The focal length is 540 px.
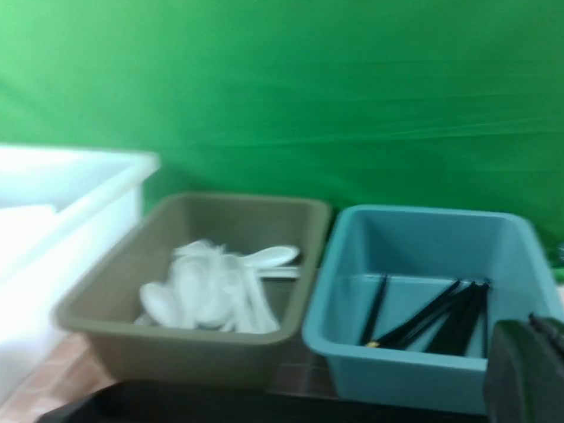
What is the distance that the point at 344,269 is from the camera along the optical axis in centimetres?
61.9

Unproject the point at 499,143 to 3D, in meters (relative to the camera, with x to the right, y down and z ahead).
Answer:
(0.257, -0.081, 0.619)

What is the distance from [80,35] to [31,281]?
0.323 m

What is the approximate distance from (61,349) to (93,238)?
5.20 inches

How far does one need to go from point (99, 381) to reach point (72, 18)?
1.418 feet

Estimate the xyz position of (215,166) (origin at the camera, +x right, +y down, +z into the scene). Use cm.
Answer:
(-8.7, -5.9, 71.9)

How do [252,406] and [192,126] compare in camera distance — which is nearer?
[252,406]

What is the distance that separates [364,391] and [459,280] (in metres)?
0.275

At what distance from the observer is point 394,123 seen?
63.0 cm

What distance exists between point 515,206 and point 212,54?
16.37 inches

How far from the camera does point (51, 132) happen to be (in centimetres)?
77.8

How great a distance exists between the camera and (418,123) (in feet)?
2.050

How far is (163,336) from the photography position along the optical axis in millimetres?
476

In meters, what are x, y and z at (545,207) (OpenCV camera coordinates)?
(0.331, -0.005, 0.652)

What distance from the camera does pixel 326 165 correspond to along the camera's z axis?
0.679 m

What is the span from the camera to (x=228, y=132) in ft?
2.266

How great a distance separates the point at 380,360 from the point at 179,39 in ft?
1.448

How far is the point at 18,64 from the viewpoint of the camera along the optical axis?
746 millimetres

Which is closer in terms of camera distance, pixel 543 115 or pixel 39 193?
pixel 543 115

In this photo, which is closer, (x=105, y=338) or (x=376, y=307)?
(x=105, y=338)

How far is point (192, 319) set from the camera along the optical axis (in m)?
0.599
